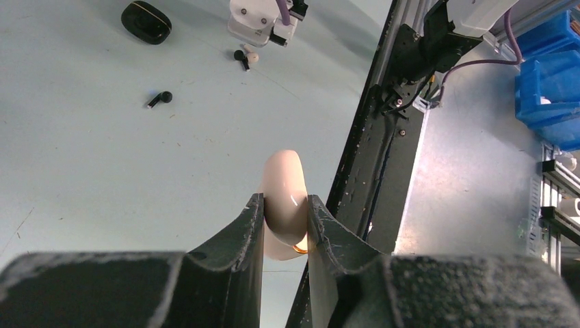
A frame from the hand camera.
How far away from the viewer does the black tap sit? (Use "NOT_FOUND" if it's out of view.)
NOT_FOUND
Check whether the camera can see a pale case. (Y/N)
Y.
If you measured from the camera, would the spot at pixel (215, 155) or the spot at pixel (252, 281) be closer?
The spot at pixel (252, 281).
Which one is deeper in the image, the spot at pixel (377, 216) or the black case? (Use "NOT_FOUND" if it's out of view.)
The spot at pixel (377, 216).
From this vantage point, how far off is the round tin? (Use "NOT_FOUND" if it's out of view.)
NOT_FOUND
